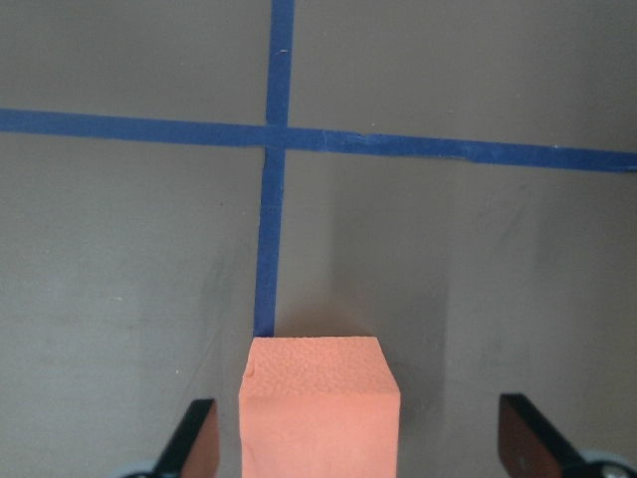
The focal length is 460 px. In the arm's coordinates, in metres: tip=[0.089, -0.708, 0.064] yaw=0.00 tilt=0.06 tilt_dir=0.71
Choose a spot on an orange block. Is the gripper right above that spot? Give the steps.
Orange block: at (319, 397)
Going straight down, the gripper lands at: (352, 399)
Offset right in the picture ≈ -0.012 m
Offset up in the picture ≈ 0.001 m
Picture right, in the arm's axes = (cos(yaw), sin(yaw)) = (cos(0.00), sin(0.00)) = (1.000, 0.000)
Picture up, in the arm's axes = (-sin(yaw), cos(yaw)) = (0.000, 1.000)
Move = offset right * picture right + offset up * picture up = -0.012 * (1.000, 0.000) + 0.001 * (0.000, 1.000) = (-0.012, 0.001) m
Goal = tip + move = (0.089, -0.708) + (-0.012, 0.001) = (0.077, -0.707) m
Distance to move = sqrt((-0.012)^2 + 0.001^2) = 0.012 m
Lined up (within 0.02 m)? 0.012 < 0.02, so yes
